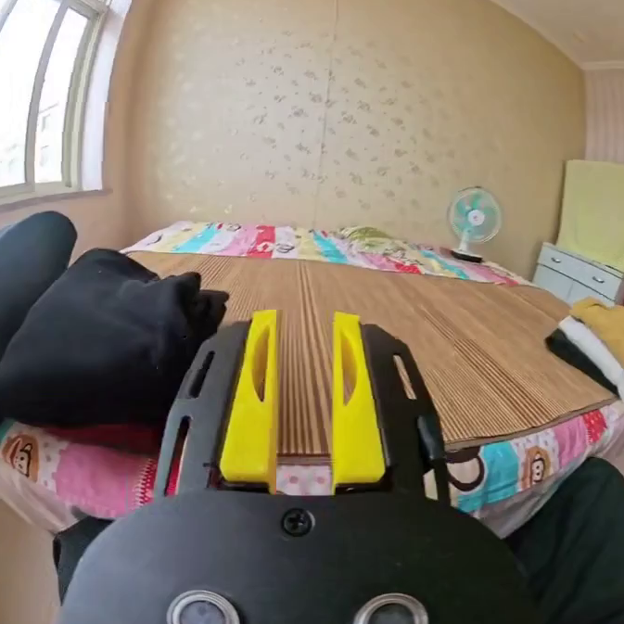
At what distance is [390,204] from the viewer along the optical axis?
6.495 ft

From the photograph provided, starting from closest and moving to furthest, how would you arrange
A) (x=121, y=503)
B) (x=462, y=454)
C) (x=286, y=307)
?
(x=121, y=503) < (x=462, y=454) < (x=286, y=307)

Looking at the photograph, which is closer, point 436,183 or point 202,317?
point 202,317

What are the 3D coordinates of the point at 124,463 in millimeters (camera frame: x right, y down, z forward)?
(-245, 196, 252)

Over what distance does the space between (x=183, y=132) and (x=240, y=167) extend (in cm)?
57.7

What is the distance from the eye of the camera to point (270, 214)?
77.46 inches

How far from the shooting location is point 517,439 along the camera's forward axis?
1.093 ft

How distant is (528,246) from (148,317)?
317.4 cm

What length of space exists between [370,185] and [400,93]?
84.5cm

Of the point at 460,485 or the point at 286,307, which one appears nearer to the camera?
the point at 460,485

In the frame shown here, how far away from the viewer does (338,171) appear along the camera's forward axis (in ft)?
6.09

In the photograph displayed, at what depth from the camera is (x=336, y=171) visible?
1859 mm

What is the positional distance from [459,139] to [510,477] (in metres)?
2.44

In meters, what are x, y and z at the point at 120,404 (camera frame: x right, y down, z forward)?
(-0.197, 0.094, 0.213)

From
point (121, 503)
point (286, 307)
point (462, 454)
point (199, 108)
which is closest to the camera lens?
point (121, 503)

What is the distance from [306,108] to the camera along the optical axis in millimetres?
1630

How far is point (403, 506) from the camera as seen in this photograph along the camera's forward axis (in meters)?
0.05

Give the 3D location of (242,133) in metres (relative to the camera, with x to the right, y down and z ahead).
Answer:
(-0.525, -1.365, 1.680)

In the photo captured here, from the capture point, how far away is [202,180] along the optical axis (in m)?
1.81

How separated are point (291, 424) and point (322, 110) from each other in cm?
213.2

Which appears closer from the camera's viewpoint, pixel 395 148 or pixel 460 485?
pixel 460 485

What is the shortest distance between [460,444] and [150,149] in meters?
2.53

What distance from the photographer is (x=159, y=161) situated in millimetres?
1693
